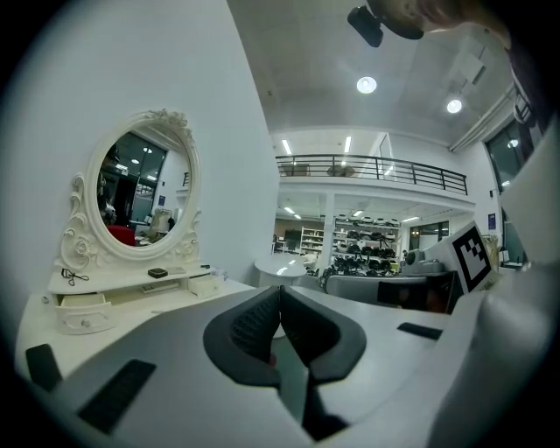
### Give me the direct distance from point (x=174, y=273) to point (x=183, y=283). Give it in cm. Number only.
4.7

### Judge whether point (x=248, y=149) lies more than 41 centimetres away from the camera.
Yes.

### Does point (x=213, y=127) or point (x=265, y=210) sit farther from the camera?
point (x=265, y=210)

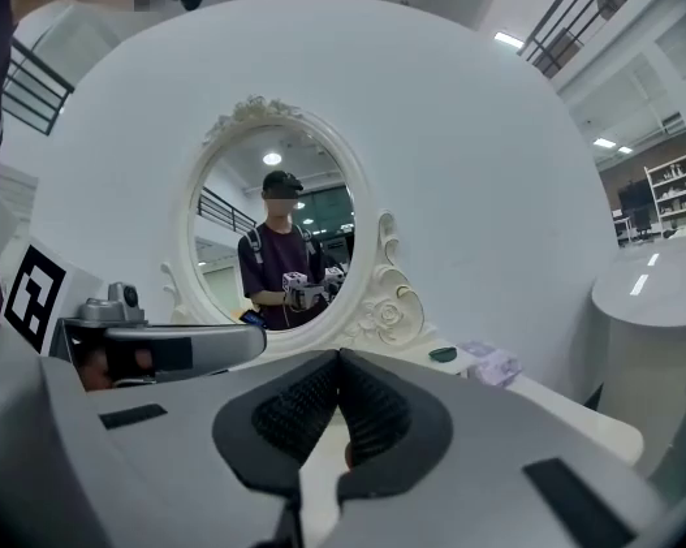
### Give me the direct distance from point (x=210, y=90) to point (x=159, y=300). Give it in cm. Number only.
68.0

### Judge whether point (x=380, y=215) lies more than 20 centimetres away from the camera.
Yes.

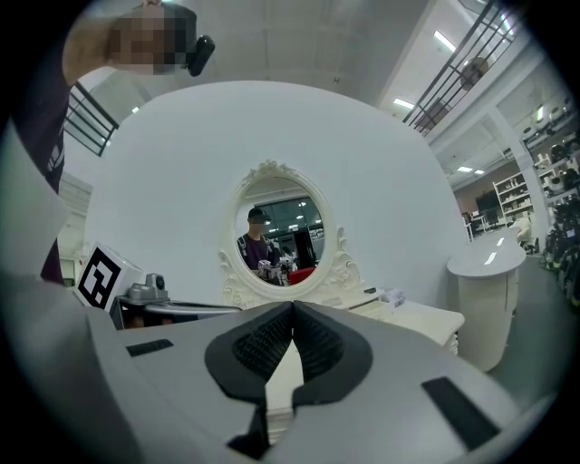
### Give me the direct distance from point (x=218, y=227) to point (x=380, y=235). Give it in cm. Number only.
67.4

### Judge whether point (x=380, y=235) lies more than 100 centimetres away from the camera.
No.

